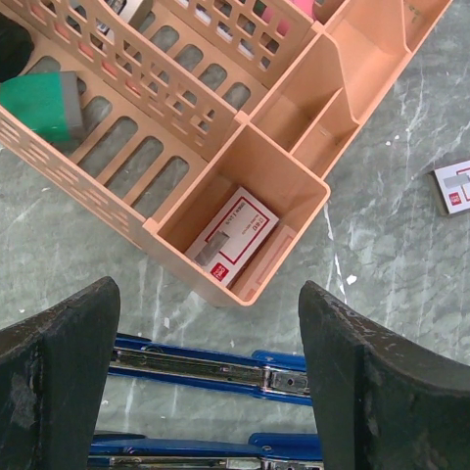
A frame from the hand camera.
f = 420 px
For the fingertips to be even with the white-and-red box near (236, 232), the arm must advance 11cm.
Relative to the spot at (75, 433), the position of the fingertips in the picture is higher.
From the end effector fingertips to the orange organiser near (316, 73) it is 20cm.
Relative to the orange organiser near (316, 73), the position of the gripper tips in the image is lower.
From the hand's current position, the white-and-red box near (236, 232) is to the right.
